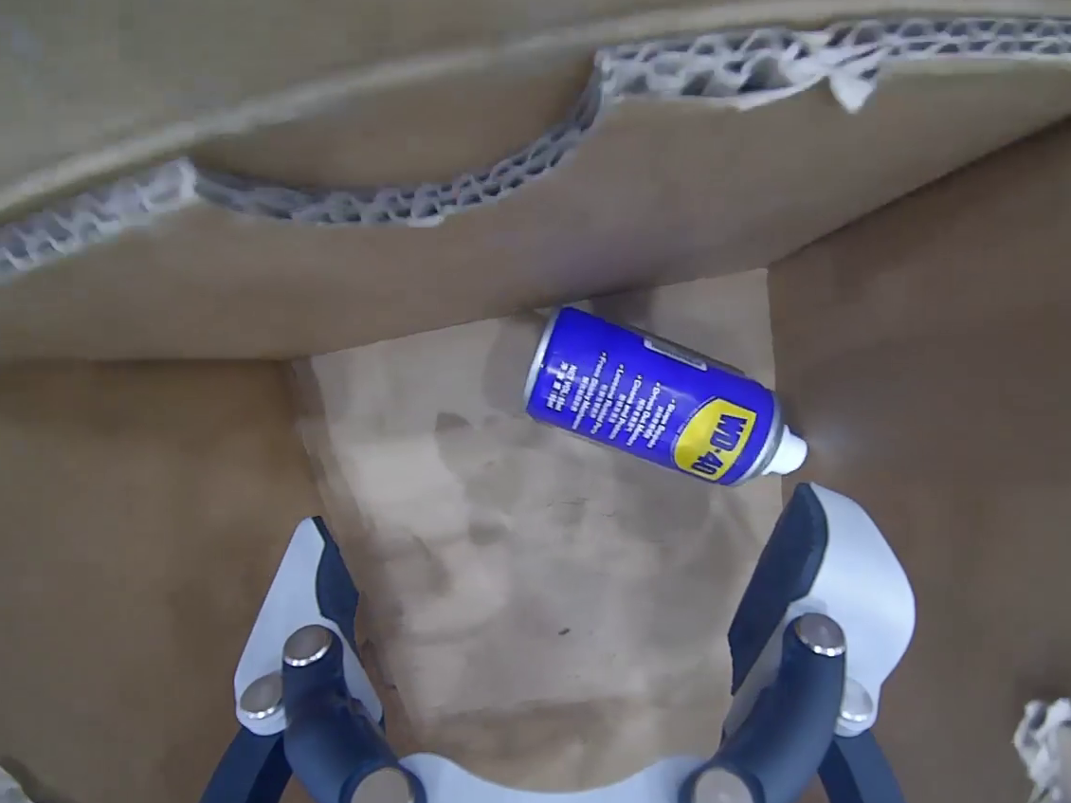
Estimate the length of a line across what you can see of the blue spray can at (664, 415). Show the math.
Real span ≈ 4.5 cm
Edges: (647, 461), (689, 350)
Span in pixels = sqrt((689 - 647)^2 + (461 - 350)^2) = 119 px
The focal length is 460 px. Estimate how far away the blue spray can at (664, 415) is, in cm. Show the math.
Depth = focal length * real span / span in pixels = 460 * 4.5 / 119 = 17.4 cm
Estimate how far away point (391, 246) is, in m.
0.10
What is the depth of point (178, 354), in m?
0.14
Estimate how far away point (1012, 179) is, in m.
0.09
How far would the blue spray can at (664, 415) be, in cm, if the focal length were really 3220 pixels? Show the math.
Depth = focal length * real span / span in pixels = 3220 * 4.5 / 119 = 121.8 cm
